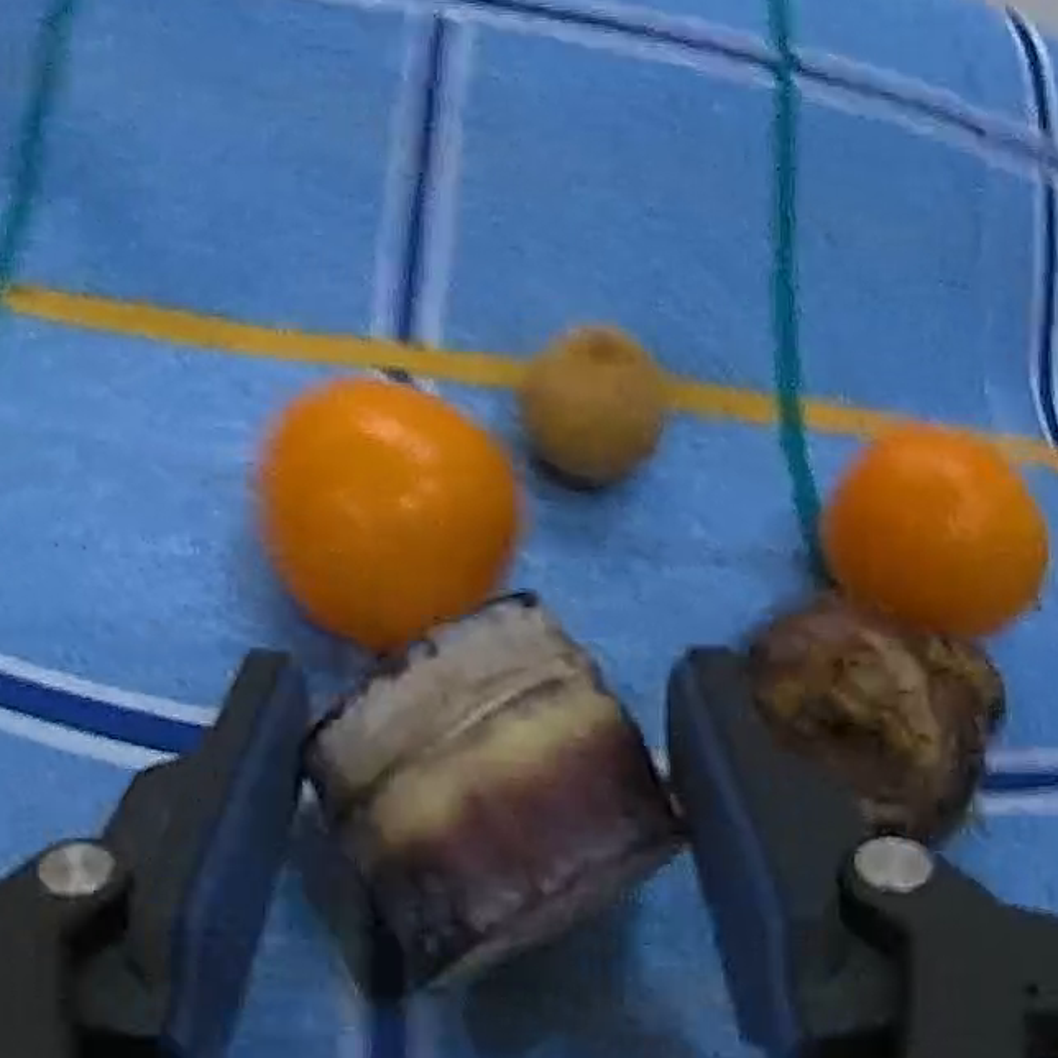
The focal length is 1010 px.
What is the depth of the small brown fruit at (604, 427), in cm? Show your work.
Physical span ≈ 2.7 cm
Opposite edges: (550, 341), (634, 475)
Span in the image = √((634 - 550)² + (475 - 341)²) = 158 px
Distance from the camera = focal length · physical span / span in the image = 1010 · 2.7 / 158 = 17.3 cm
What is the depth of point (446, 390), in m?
0.184
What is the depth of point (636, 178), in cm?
20.3
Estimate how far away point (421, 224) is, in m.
0.194
